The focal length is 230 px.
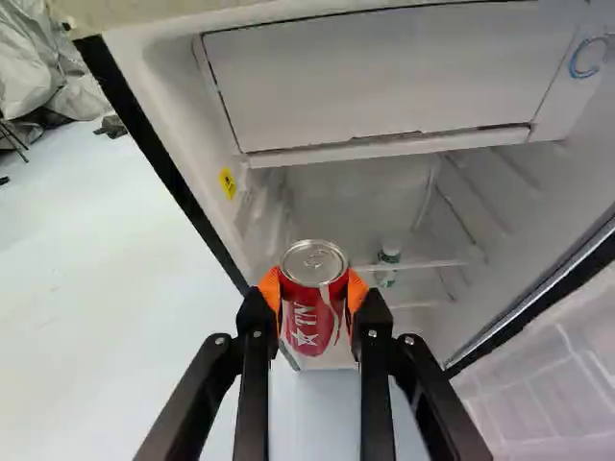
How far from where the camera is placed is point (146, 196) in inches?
56.83

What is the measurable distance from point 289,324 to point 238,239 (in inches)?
5.03

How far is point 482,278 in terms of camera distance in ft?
1.451

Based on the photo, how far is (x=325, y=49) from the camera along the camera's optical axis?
19.6cm

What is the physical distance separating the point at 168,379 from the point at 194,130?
0.815 m

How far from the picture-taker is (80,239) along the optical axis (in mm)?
1220

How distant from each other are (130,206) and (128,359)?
994mm

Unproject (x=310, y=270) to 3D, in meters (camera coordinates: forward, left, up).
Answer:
(0.192, 0.004, -0.025)

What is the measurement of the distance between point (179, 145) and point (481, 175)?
1.593 feet

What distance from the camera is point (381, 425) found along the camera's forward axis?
85mm

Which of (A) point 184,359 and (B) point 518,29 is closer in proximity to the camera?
(B) point 518,29

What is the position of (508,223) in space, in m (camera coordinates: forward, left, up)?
(0.369, -0.314, 0.029)

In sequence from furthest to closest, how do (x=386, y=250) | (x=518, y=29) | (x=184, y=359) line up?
(x=184, y=359) > (x=386, y=250) > (x=518, y=29)

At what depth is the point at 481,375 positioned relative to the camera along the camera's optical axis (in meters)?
0.395

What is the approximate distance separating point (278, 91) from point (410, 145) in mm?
160

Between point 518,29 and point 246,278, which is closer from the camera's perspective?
point 518,29

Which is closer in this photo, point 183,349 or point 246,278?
point 246,278

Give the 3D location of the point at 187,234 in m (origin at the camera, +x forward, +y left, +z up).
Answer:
(1.163, 0.647, 0.031)

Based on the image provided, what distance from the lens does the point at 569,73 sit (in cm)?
21.1

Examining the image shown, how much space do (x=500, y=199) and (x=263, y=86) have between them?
406 millimetres

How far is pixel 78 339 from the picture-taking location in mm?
827

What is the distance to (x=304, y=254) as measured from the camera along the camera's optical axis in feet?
0.689

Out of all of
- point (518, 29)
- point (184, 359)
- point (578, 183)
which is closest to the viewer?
point (518, 29)
